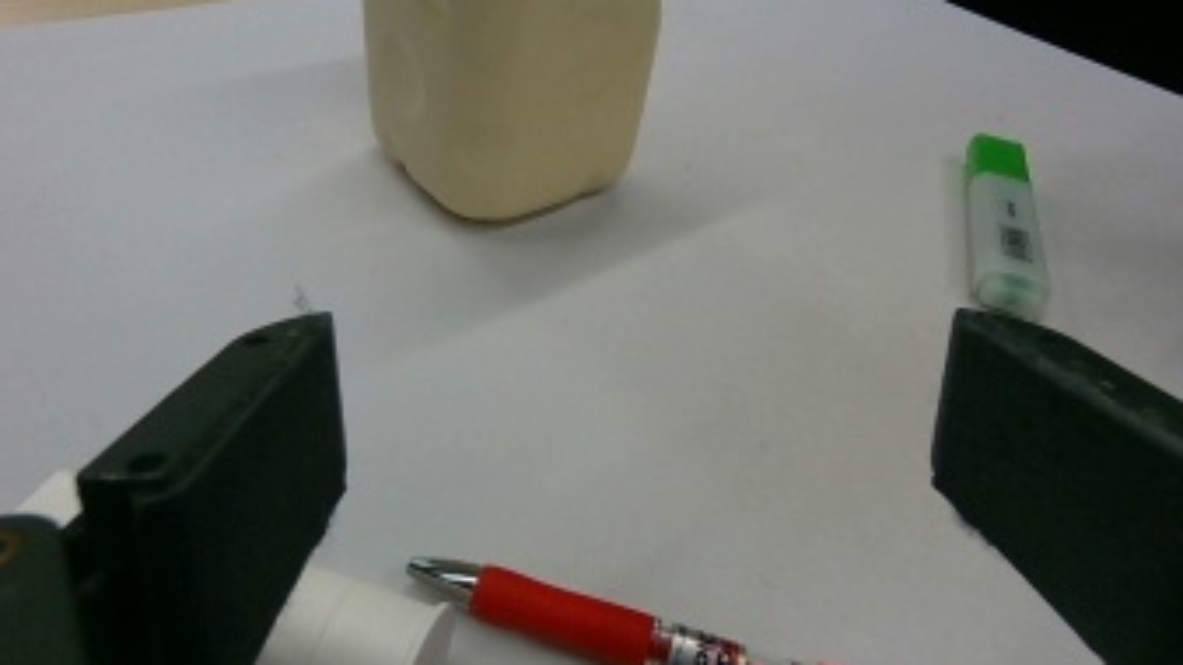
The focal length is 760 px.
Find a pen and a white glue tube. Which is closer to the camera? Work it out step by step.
Pen: at (656, 649), depth ≈ 15.7 cm
White glue tube: at (1006, 253), depth ≈ 27.8 cm
Compare the depths: 15.7 < 27.8
Answer: pen
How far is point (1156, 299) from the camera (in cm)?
29.8
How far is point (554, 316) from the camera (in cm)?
24.4
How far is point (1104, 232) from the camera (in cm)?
33.2
